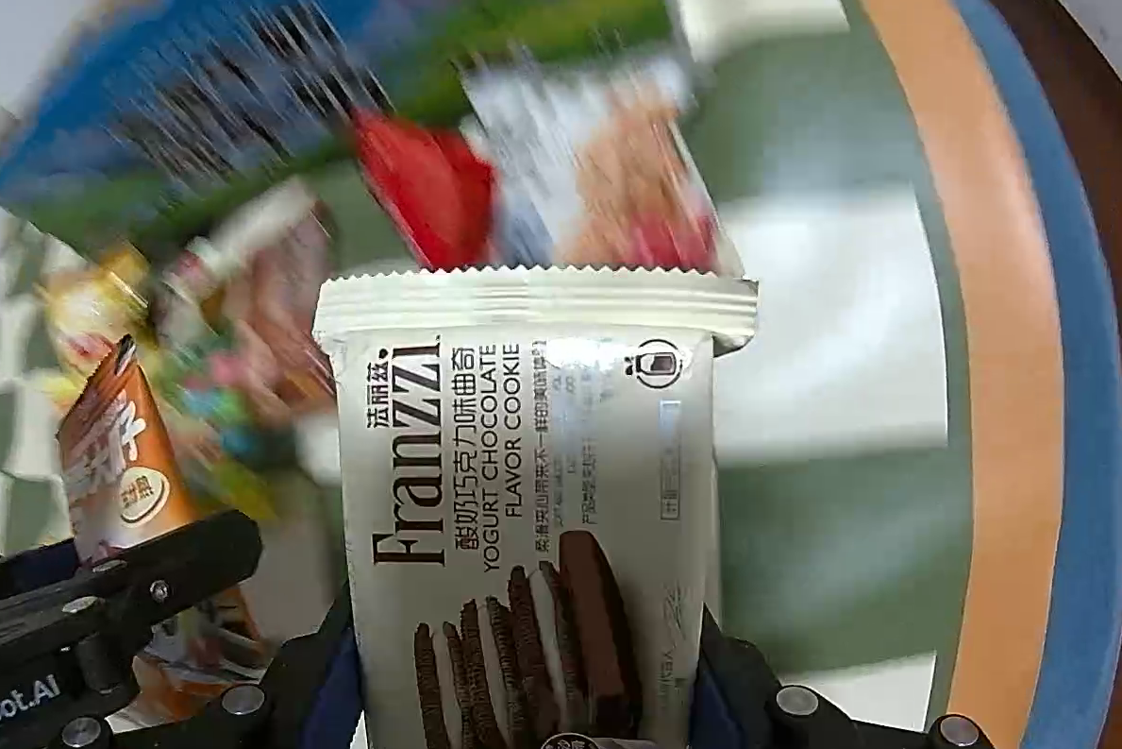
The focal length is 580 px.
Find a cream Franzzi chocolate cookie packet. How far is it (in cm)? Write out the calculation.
Location: (524, 422)
Edge pixels: (348, 552), (714, 559)
Apparent size = sqrt((714 - 348)^2 + (559 - 552)^2) = 366 px
Physical size: about 6.4 cm
Depth = focal length * physical size / apparent size = 580 * 6.4 / 366 = 10.1 cm
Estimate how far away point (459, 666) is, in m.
0.10
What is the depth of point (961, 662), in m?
0.13
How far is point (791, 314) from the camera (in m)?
0.15
